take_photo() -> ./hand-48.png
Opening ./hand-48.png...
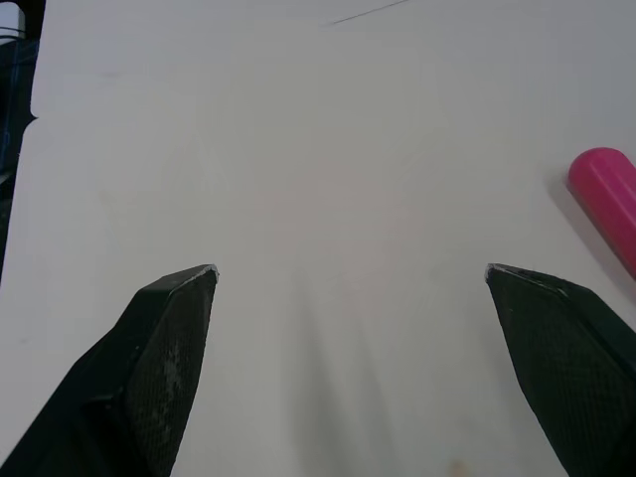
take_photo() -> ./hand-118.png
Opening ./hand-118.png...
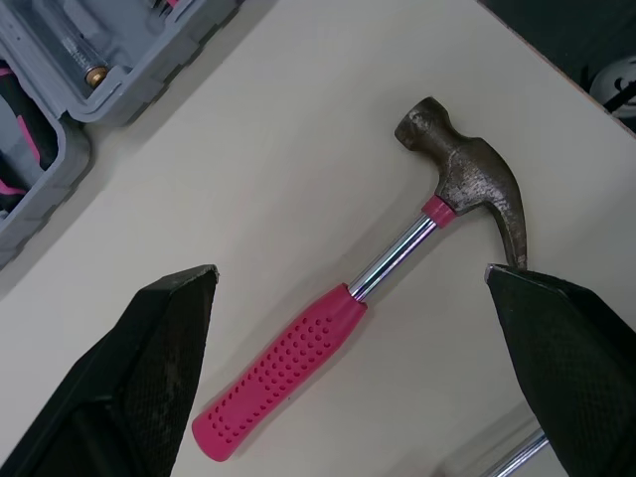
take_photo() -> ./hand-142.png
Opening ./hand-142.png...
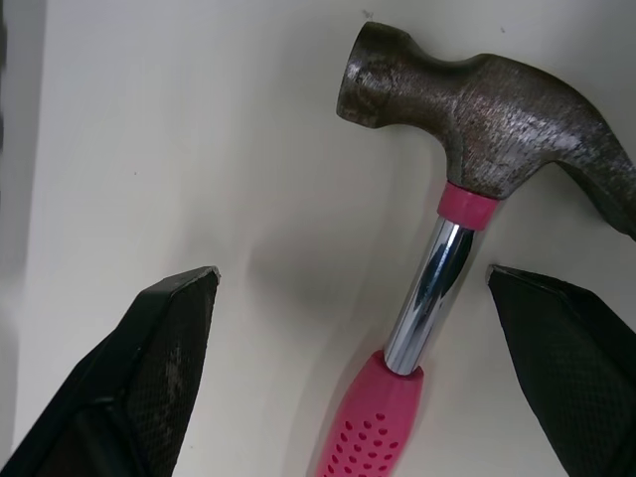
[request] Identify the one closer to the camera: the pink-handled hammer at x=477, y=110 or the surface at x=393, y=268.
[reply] the pink-handled hammer at x=477, y=110
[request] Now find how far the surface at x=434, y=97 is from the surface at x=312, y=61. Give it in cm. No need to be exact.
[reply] 3 cm
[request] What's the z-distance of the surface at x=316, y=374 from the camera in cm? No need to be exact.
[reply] 12 cm
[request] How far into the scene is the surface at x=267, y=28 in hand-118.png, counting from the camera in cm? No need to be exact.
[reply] 18 cm
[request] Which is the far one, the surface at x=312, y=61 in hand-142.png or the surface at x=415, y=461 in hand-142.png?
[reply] the surface at x=415, y=461 in hand-142.png
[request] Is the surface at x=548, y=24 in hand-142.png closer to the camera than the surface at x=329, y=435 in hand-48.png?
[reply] yes
